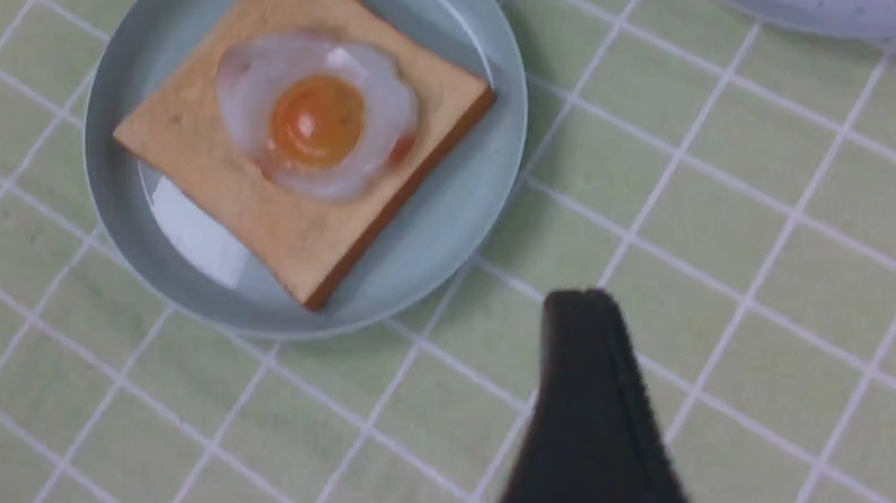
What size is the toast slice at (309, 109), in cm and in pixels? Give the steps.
Physical size ≈ 10.6 cm
Opposite edges: (218, 219), (384, 21)
Size in pixels = √((384 - 218)² + (219 - 21)²) = 258 px
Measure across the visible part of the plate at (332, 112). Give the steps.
Physical size ≈ 18.6 cm
Opposite edges: (105, 226), (508, 24)
Size in pixels = √((508 - 105)² + (226 - 24)²) = 451 px
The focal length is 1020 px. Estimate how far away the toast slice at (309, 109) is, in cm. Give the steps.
Depth = focal length · physical size / size in pixels = 1020 · 10.6 / 258 = 41.9 cm
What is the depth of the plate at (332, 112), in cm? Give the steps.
Depth = focal length · physical size / size in pixels = 1020 · 18.6 / 451 = 42.1 cm
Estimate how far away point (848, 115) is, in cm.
40.2
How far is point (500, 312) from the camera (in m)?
0.401
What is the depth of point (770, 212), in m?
0.396
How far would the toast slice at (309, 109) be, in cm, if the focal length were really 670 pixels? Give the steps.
Depth = focal length · physical size / size in pixels = 670 · 10.6 / 258 = 27.5 cm
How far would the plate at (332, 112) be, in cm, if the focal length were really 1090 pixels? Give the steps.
Depth = focal length · physical size / size in pixels = 1090 · 18.6 / 451 = 45.0 cm
